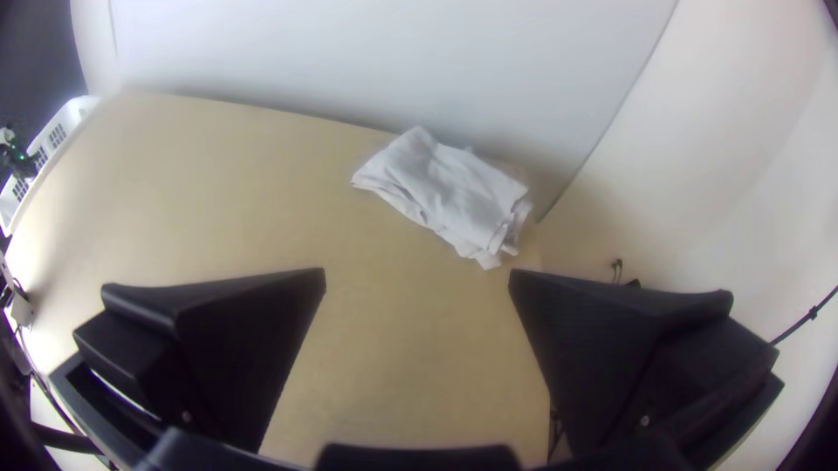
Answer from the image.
Depth to the white cloth at column 458, row 196, please.
469 millimeters
Measure the white cloth at column 458, row 196 for me, longest side.
265 millimeters
